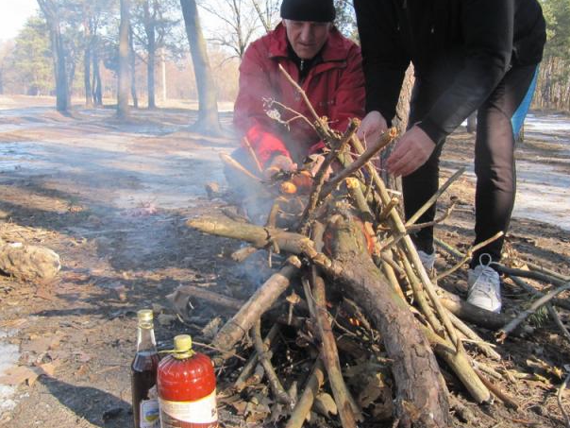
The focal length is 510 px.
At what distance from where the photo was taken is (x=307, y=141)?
10.9 ft

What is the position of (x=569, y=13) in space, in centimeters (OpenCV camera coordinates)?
(1919, -1349, 3439)

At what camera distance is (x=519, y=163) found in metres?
9.94

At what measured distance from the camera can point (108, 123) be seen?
19.4m

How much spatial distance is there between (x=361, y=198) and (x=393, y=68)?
3.04 ft

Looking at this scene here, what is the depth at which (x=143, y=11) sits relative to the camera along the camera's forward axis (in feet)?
119

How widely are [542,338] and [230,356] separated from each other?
147 centimetres

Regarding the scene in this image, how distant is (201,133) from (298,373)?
13755 millimetres

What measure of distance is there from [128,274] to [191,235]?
0.95 m

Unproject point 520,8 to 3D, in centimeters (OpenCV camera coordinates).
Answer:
(109, -95, 237)

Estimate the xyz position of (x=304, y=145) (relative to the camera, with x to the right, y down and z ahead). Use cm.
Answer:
(13, -44, 333)

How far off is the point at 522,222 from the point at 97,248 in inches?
153

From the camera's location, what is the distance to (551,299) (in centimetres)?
243

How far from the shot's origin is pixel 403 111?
469 cm

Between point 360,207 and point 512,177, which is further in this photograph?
point 512,177

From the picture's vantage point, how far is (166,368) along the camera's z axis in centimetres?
157

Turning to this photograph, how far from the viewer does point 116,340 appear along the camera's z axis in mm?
2449

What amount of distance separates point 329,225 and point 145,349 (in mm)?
863

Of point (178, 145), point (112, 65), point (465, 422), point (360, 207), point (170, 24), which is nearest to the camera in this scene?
point (465, 422)

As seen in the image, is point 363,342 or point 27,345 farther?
point 27,345

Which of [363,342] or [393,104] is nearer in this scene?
[363,342]

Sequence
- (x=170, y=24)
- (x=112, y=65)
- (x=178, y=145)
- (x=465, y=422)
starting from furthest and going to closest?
(x=112, y=65) → (x=170, y=24) → (x=178, y=145) → (x=465, y=422)

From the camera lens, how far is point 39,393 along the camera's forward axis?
2028 millimetres
